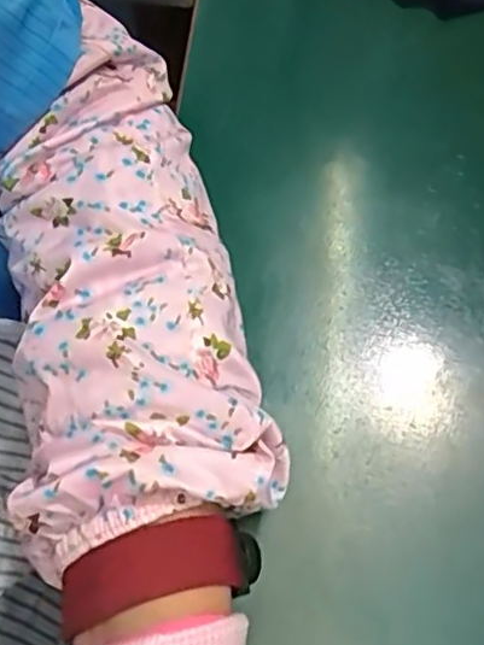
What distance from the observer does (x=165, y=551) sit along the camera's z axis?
0.740ft

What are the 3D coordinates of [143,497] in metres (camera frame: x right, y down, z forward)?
(-0.030, 0.051, 0.228)

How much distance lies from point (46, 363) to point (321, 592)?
142 mm

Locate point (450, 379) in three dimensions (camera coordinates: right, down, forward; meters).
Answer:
(0.095, 0.023, 0.322)

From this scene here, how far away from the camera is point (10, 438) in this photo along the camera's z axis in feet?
1.22

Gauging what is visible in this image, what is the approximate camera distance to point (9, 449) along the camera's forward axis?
371 mm

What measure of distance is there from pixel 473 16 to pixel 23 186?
1.001 ft

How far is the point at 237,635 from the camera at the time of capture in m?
0.22

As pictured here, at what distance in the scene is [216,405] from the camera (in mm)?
235

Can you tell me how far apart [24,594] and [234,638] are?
21.6 cm

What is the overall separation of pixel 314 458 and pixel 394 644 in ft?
0.23

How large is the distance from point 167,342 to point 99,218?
51 millimetres

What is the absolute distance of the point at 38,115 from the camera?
0.877 ft

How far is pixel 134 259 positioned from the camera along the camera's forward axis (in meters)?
0.25

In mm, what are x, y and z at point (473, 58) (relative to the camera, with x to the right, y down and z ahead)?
(151, -171, 416)

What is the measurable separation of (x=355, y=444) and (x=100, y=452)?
0.13 metres

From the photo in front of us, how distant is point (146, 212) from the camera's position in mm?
258

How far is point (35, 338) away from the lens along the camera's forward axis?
25.0cm
